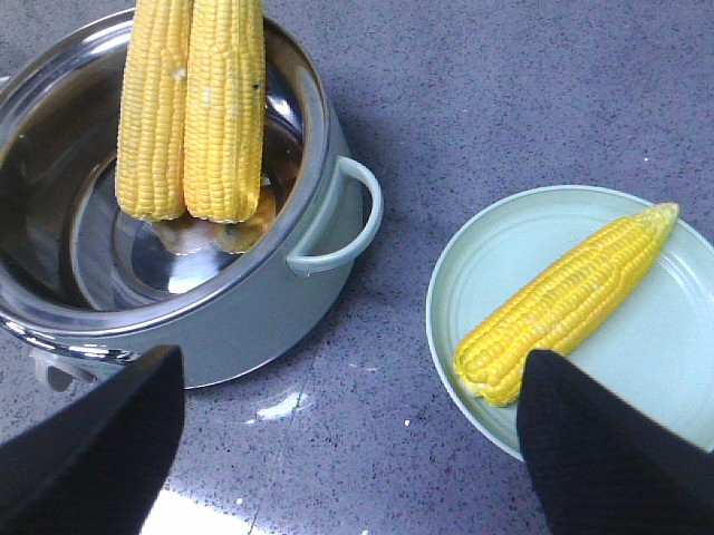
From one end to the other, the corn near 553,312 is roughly 18cm.
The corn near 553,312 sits 34cm from the camera.
